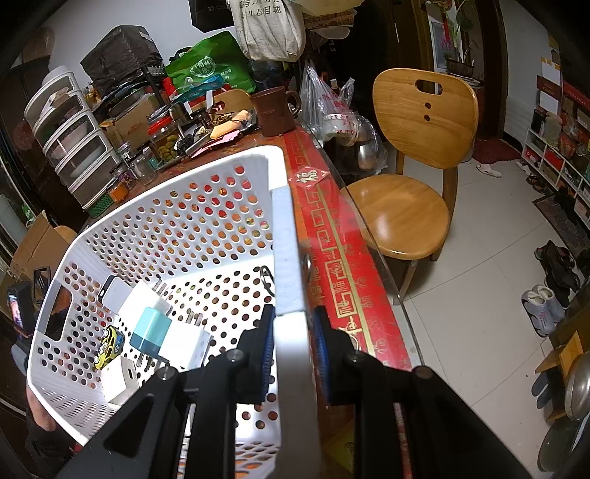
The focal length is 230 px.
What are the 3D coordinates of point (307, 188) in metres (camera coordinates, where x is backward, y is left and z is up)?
(-0.328, -0.023, 0.096)

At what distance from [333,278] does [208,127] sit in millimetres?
623

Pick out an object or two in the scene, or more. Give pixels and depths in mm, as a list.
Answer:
- wooden chair (417, 155): 702 mm
- toy car (109, 346): 198 mm
- white perforated basket (177, 236): 220 mm

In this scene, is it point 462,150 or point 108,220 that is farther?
point 462,150

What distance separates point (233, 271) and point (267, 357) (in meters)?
0.172

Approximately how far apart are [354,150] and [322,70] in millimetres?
368

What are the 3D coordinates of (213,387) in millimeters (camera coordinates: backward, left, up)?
(-61, 25, -43)

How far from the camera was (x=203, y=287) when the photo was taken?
24.0 centimetres

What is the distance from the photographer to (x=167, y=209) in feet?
0.642

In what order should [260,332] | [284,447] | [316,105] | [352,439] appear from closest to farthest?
[284,447], [260,332], [352,439], [316,105]

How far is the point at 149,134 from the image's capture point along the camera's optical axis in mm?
532

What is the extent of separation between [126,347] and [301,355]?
0.902 feet

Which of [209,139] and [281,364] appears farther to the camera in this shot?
[209,139]

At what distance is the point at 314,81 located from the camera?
63.4 cm

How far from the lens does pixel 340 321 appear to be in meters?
0.193

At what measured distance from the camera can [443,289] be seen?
2.829ft

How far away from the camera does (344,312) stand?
0.647 feet

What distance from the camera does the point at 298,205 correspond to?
309mm
